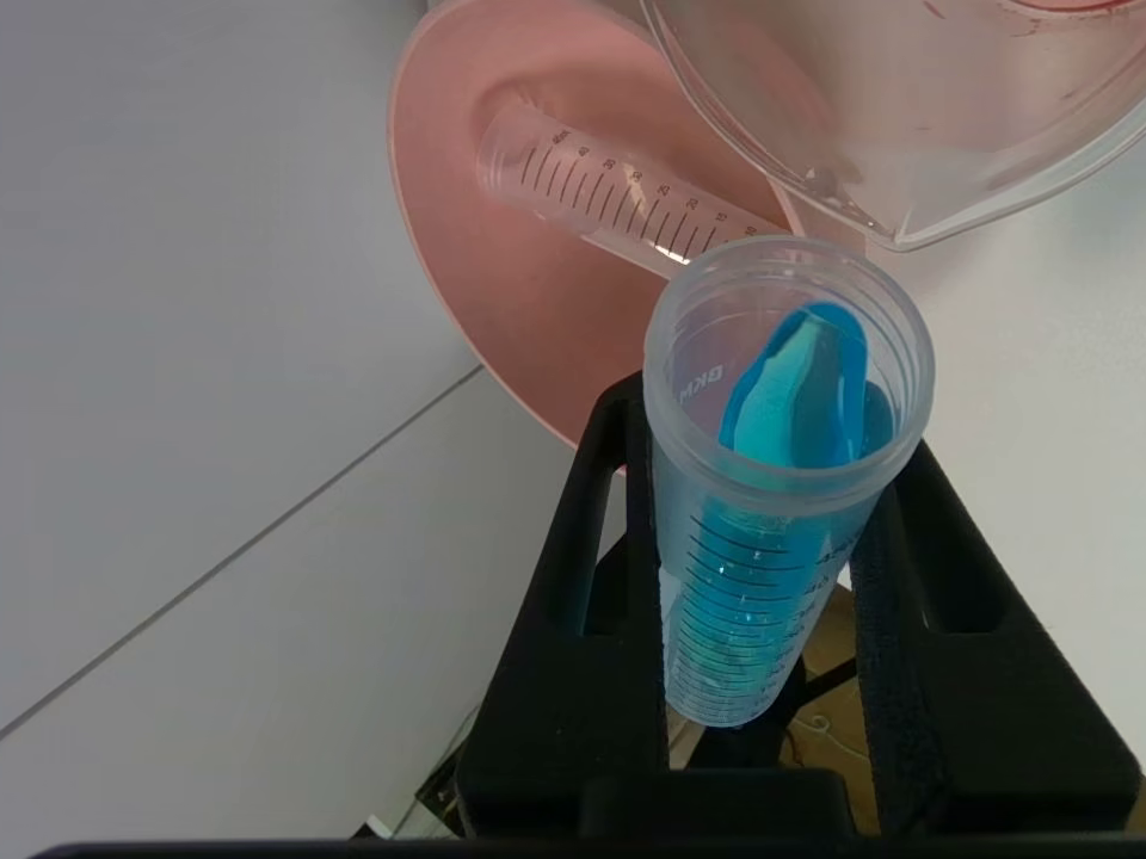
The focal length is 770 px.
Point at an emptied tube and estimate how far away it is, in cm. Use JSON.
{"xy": [614, 203], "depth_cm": 23.0}
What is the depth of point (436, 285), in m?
0.259
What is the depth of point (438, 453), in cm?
45.6
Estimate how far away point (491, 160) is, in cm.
23.9
